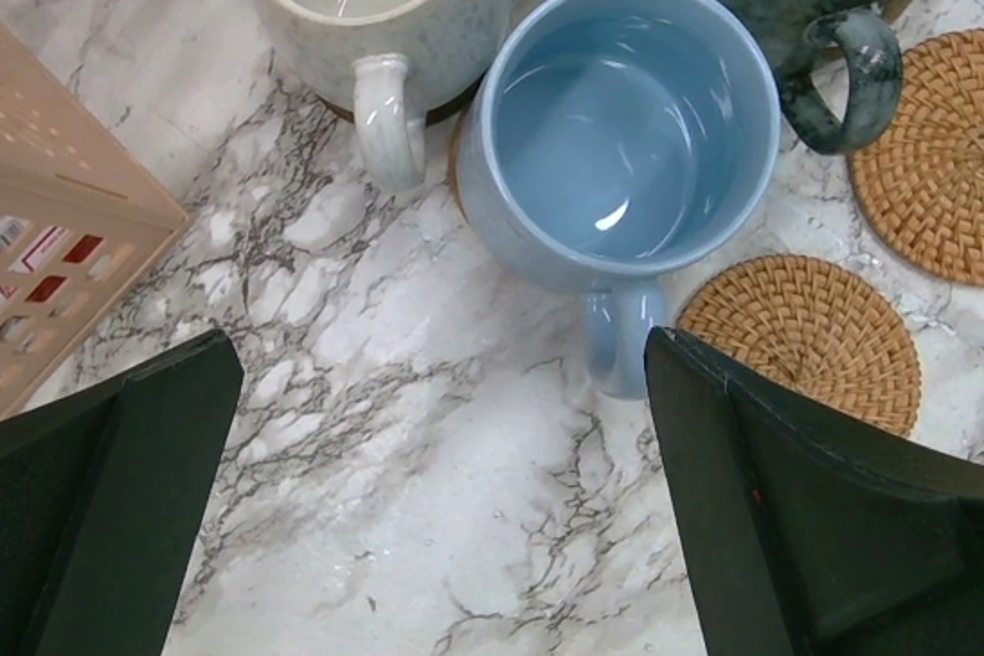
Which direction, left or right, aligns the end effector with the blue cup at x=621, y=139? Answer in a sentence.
Aligning the TCP with the blue cup at x=621, y=139 requires a shift to the right.
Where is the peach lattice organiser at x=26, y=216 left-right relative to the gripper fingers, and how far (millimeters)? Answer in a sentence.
Lining my fingers up with the peach lattice organiser at x=26, y=216 takes a sideways move of 137 millimeters to the left.
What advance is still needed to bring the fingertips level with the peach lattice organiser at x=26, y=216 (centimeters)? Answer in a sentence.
Along where the gripper points, the separation between its tips and the peach lattice organiser at x=26, y=216 is 7.5 centimeters.
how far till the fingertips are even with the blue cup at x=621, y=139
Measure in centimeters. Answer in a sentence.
Counting only the direction the gripper points, the blue cup at x=621, y=139 is ahead of the jaw tips by 14.2 centimeters.
